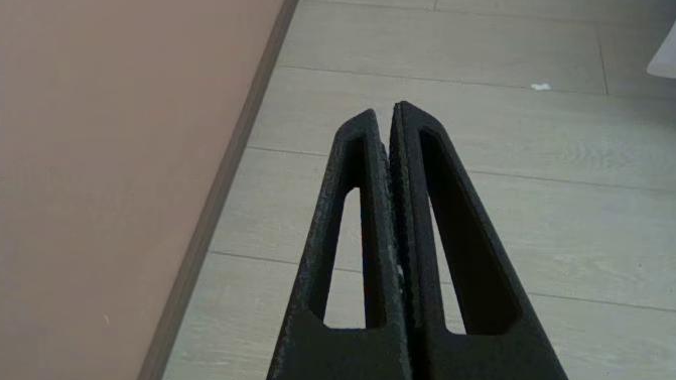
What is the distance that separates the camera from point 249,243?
2.982 ft

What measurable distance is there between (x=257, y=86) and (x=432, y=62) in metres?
0.313

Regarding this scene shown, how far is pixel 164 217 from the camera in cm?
75.6

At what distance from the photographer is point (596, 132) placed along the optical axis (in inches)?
40.40

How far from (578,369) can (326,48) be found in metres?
0.681

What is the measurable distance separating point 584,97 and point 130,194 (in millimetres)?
758

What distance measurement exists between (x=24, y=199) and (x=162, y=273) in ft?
0.990

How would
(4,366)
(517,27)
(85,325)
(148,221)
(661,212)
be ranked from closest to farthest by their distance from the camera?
(4,366) < (85,325) < (148,221) < (661,212) < (517,27)

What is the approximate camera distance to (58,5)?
1.617 ft

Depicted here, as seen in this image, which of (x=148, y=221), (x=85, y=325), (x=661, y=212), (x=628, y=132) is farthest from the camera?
(x=628, y=132)

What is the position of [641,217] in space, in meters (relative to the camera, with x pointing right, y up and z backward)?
(0.421, -0.037, -0.921)

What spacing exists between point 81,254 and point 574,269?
610 millimetres

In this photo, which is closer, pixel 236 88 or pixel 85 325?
pixel 85 325

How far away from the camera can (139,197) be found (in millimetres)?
680

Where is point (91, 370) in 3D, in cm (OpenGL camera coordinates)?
(-22.9, -16.7, -62.0)

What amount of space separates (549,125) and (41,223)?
30.86 inches

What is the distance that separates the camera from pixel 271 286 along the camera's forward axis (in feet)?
2.832

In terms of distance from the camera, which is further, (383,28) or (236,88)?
(383,28)

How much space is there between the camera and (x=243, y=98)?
3.331ft

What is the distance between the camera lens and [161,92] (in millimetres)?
707

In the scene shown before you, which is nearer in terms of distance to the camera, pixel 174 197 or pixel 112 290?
pixel 112 290

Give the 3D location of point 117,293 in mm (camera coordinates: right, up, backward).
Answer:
(-218, -102, -659)

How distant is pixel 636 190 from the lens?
0.953m
